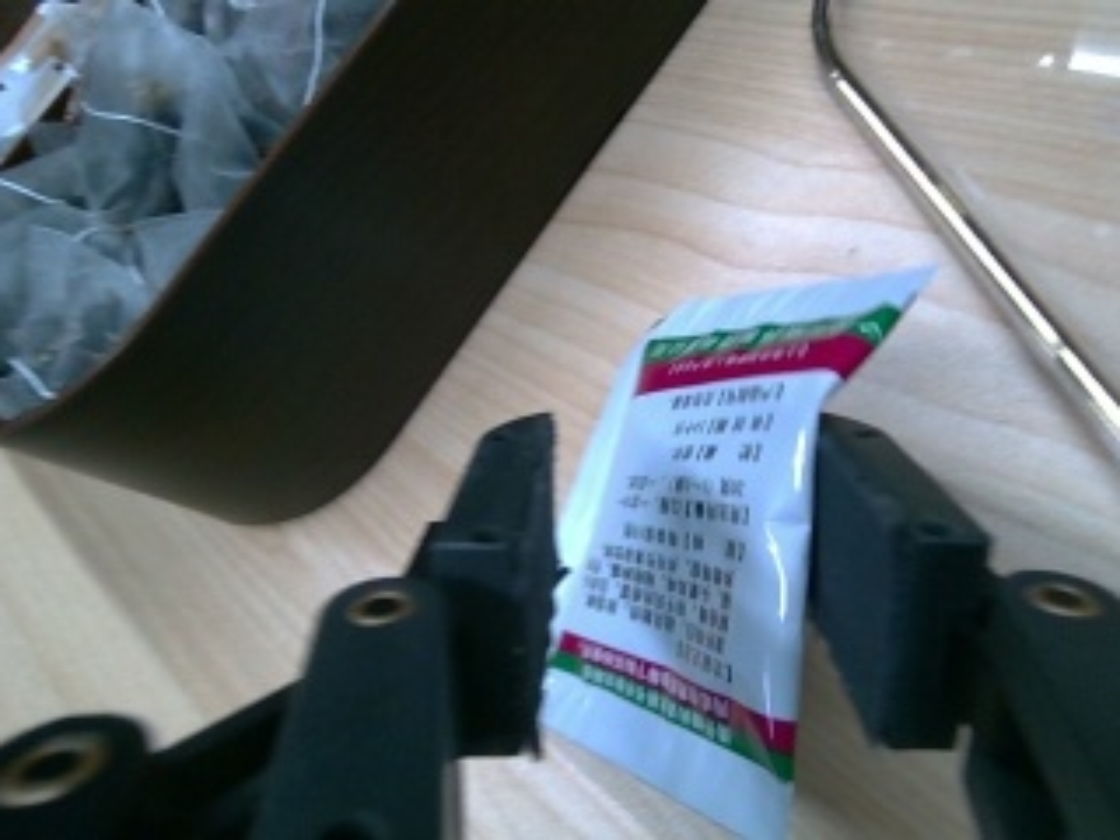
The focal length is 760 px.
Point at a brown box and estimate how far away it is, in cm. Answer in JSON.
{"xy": [253, 397], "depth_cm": 14.6}
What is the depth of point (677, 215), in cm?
17.1
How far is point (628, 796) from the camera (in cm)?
12.6
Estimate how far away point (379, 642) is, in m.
0.062
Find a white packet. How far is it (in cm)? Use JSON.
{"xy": [684, 523], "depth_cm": 11.8}
